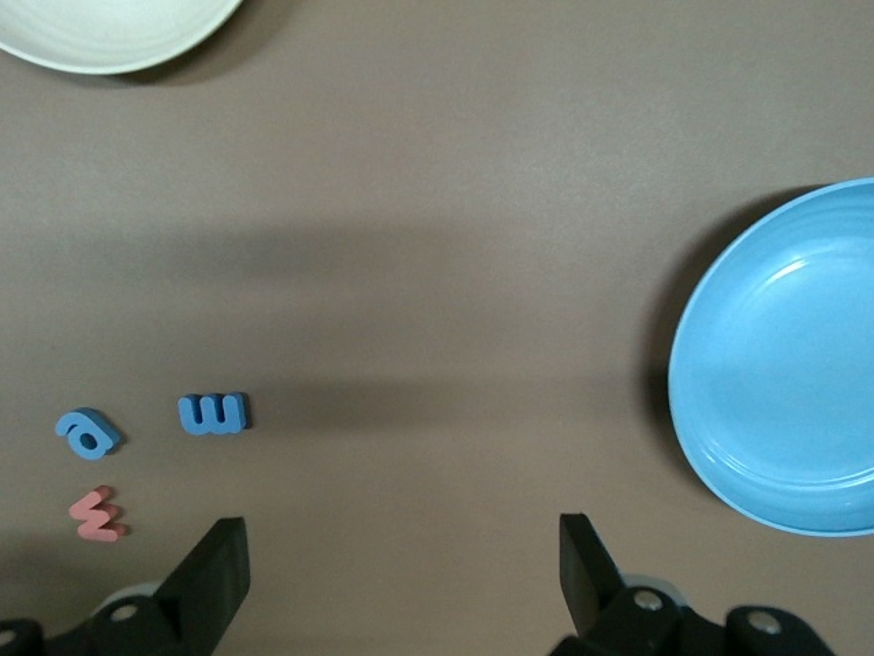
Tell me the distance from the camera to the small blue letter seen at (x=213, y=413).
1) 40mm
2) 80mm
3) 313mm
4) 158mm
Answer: 3) 313mm
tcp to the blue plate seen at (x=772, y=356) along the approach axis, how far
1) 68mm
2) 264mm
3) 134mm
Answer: 3) 134mm
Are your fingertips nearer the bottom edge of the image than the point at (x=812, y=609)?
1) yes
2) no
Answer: 2) no
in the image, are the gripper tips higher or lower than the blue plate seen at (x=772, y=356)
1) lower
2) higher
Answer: 1) lower
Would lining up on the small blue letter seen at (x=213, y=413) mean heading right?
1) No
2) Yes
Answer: 1) No
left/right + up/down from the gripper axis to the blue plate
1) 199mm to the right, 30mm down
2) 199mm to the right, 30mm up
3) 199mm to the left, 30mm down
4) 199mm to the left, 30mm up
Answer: 2) 199mm to the right, 30mm up
